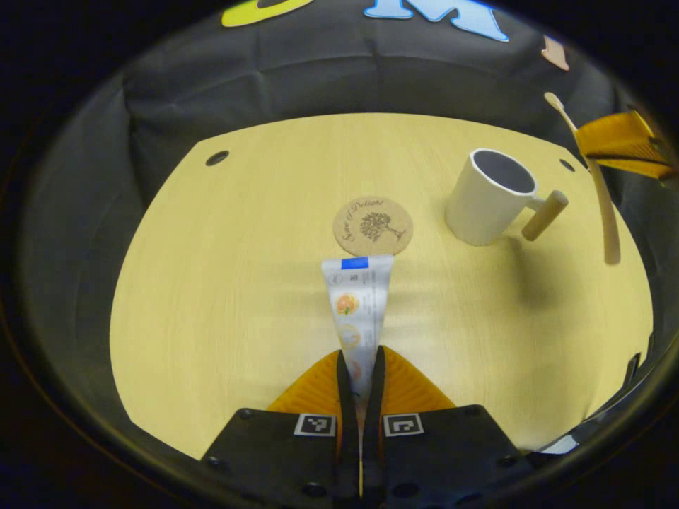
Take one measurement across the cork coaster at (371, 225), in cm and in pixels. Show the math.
Real span ≈ 12.2 cm
Edge pixels: (333, 228), (411, 223)
Span in the image = √((411 − 333)² + (228 − 223)²) = 78 px
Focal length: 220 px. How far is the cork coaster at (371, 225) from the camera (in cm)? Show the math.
Distance = focal length × real span ÷ span in the image = 220 × 12.2 ÷ 78 = 34.4 cm
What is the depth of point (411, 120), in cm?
55.2
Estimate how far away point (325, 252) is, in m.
0.316
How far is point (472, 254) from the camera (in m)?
0.315
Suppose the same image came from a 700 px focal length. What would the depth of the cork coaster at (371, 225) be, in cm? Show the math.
Distance = focal length × real span ÷ span in the image = 700 × 12.2 ÷ 78 = 109.5 cm
